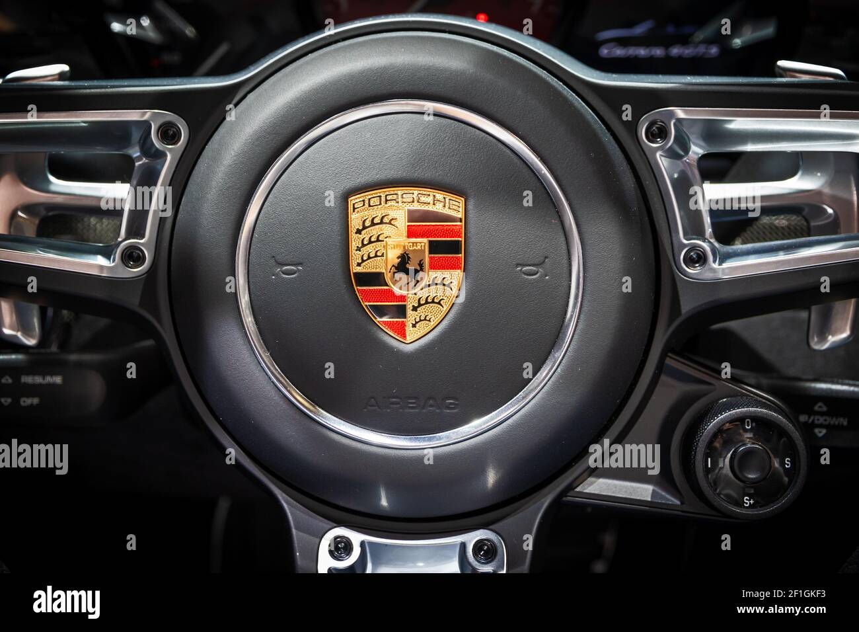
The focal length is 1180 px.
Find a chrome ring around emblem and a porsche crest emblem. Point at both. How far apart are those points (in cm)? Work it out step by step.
Chrome ring around emblem: pixel (475, 422), depth ≈ 34.2 cm
Porsche crest emblem: pixel (406, 255), depth ≈ 33.5 cm
Offset in the image plane ≈ 5.2 cm
Depth offset = 34.2 - 33.5 = 0.7 cm
Total distance = √(offset in the image plane² + depth offset²) = √(5.2² + 0.7²) = 5.2 cm
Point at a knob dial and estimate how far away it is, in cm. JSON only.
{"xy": [748, 457], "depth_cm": 34.7}
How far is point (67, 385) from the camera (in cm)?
39.5
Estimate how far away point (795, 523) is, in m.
0.441
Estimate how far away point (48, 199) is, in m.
0.374
